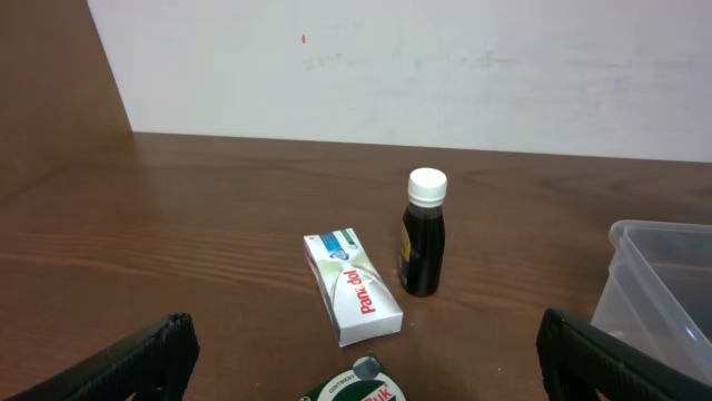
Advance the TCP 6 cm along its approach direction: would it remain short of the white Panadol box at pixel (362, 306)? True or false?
True

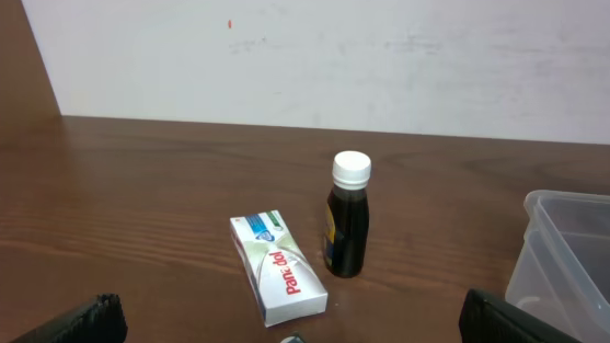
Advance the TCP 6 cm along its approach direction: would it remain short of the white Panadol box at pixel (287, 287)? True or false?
True

